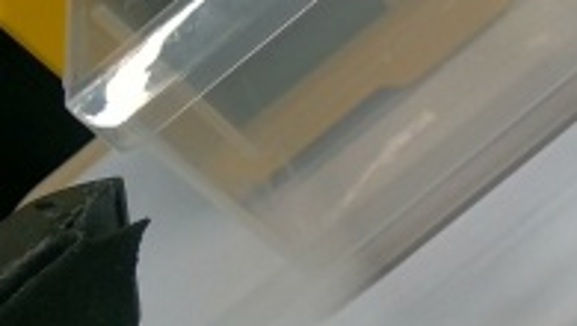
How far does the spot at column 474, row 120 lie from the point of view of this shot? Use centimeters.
Close to 16.2 centimeters.
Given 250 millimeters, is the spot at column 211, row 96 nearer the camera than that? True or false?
true
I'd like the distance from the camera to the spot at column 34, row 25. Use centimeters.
Looks like 20.5 centimeters.
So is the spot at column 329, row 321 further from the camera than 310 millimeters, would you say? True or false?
false
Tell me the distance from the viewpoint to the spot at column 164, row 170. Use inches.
That's 13.1 inches.
